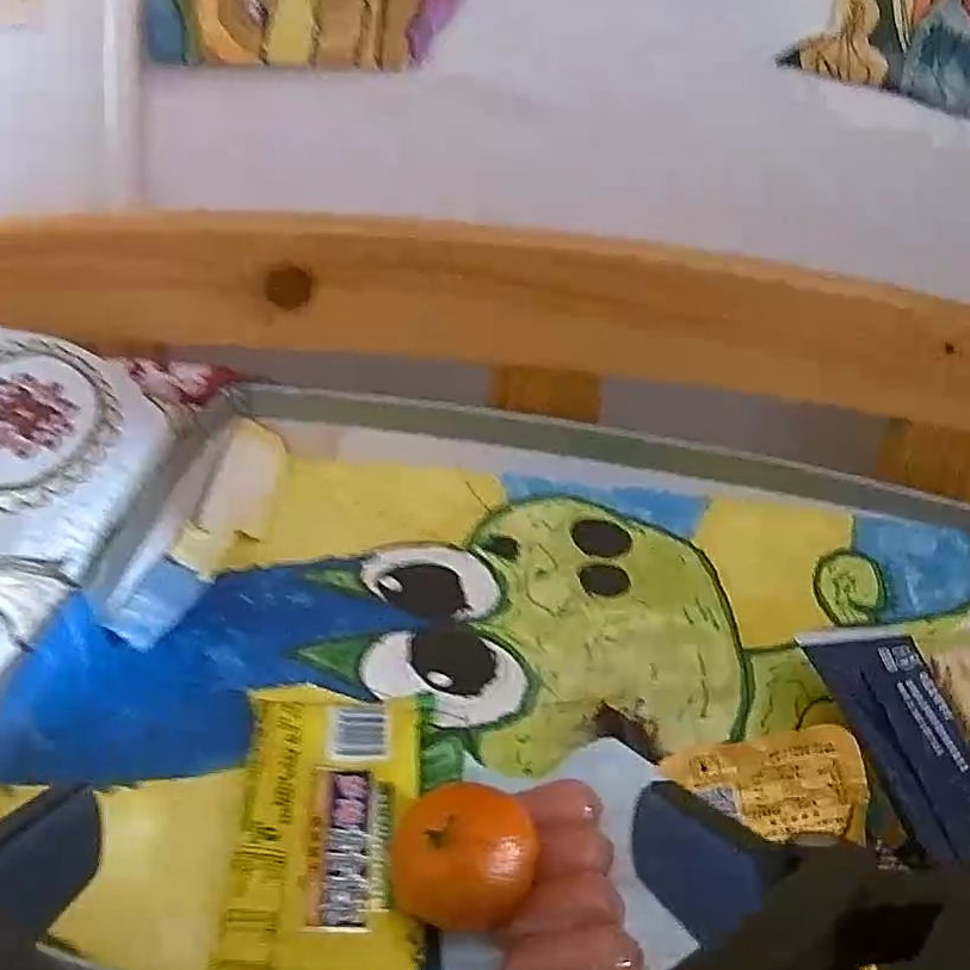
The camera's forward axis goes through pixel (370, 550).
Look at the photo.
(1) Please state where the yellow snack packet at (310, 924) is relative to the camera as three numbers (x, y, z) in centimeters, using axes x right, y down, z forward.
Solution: (-1.4, 8.6, 20.7)
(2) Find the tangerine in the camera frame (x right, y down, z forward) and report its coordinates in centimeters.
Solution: (2.2, 6.6, 20.1)
